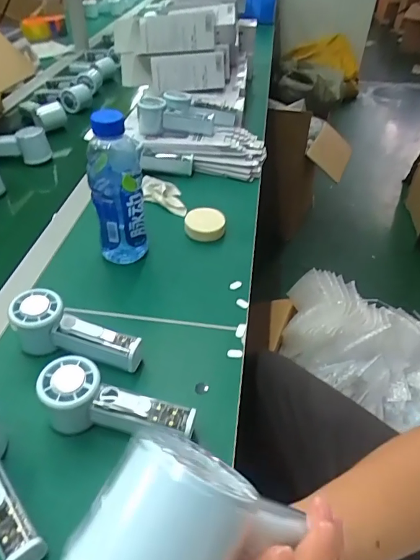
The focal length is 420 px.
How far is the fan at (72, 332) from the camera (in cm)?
49.0
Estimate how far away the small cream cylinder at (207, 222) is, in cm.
68.4
